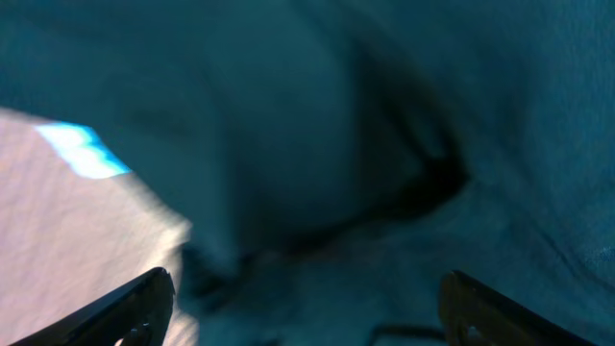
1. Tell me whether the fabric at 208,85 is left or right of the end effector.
Left
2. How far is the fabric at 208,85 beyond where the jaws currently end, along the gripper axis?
About 74 millimetres
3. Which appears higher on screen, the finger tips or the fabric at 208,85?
The fabric at 208,85
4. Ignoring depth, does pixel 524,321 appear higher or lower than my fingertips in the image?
Lower
